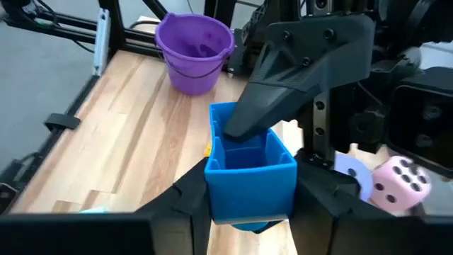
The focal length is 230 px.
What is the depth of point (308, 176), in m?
0.084
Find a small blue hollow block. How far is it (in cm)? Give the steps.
Pixel: (250, 169)
Edges: (206, 163), (296, 171)
Size in pixels = sqrt((296 - 206)**2 + (171 - 163)**2) = 90 px
Physical size ~ 3.2 cm
Distance = focal length * physical size / size in pixels = 230 * 3.2 / 90 = 8.2 cm
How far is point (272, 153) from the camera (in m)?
0.106
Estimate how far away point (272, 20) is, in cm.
48.6
